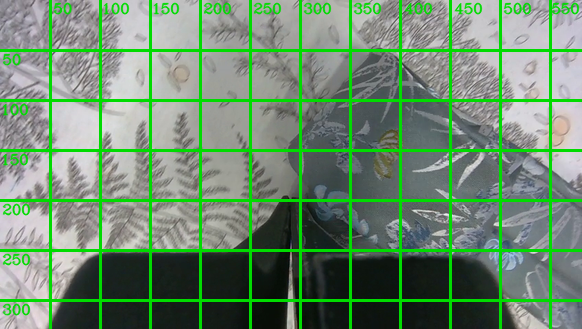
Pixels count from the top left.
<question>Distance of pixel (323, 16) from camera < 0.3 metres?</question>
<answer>yep</answer>
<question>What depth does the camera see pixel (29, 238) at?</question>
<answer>0.145 metres</answer>
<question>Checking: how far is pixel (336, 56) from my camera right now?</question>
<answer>0.148 metres</answer>
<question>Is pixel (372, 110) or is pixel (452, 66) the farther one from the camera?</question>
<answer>pixel (452, 66)</answer>
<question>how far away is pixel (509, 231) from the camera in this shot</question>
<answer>0.157 metres</answer>
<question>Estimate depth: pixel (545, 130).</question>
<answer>0.162 metres</answer>
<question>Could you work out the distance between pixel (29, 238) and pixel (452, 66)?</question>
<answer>0.230 metres</answer>
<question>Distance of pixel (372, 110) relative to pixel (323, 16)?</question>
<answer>0.063 metres</answer>
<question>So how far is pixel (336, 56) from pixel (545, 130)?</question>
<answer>0.124 metres</answer>
